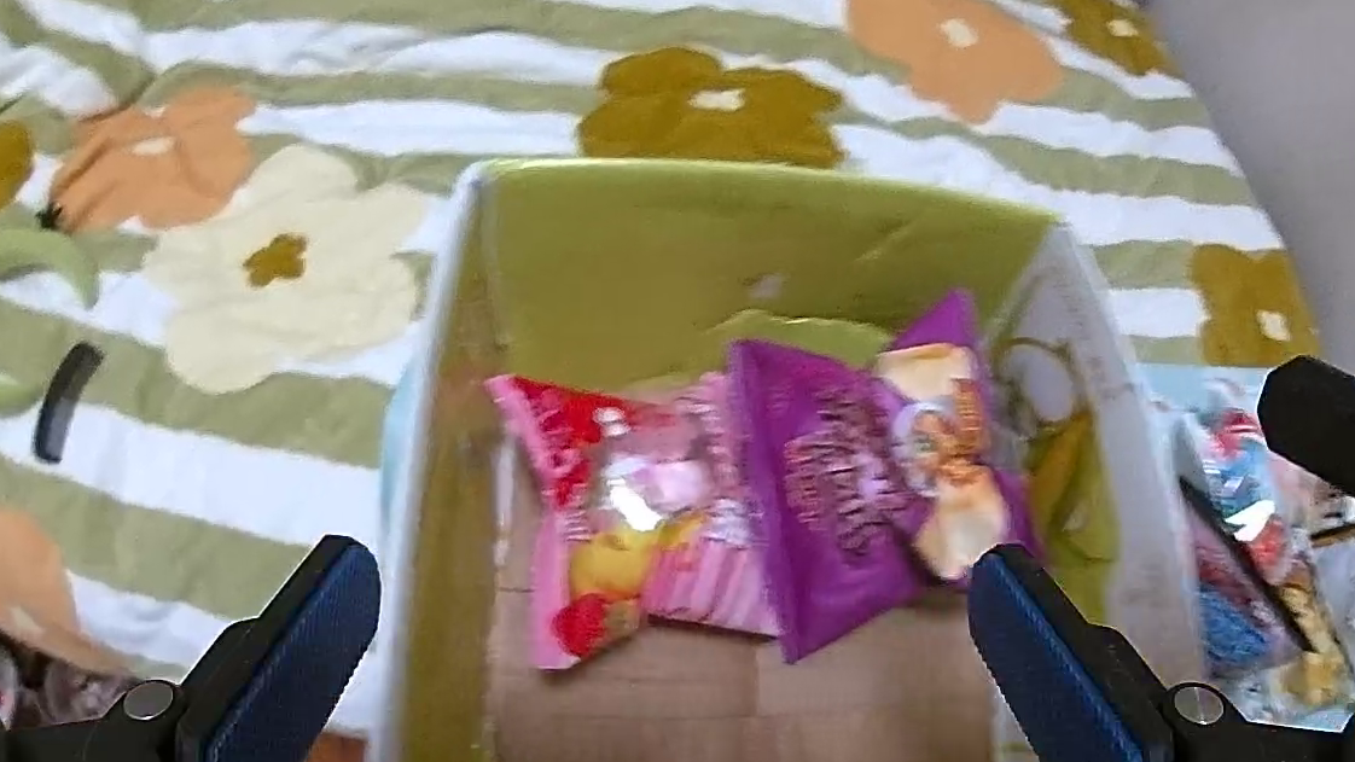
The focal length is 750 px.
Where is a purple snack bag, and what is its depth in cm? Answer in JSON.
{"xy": [835, 504], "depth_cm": 28.1}
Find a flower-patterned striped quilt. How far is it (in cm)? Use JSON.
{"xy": [217, 83], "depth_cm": 69.1}
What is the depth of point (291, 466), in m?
0.505
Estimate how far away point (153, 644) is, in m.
0.453
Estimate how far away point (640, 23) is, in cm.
79.2
